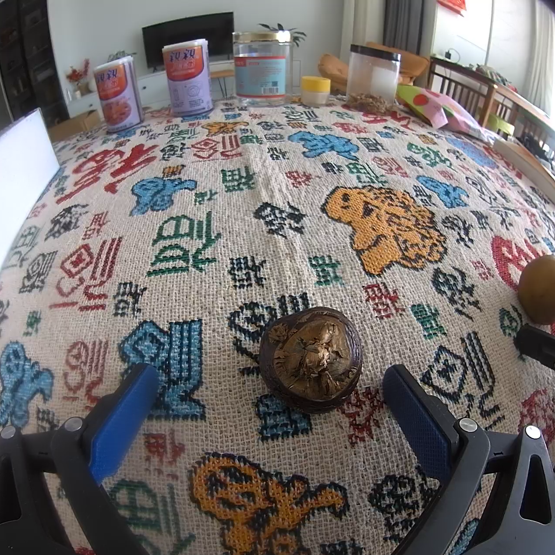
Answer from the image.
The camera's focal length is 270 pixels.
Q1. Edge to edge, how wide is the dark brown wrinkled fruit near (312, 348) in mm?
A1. 39 mm.

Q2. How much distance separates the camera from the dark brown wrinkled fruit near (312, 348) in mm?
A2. 89 mm.

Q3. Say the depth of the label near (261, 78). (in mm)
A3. 300 mm.

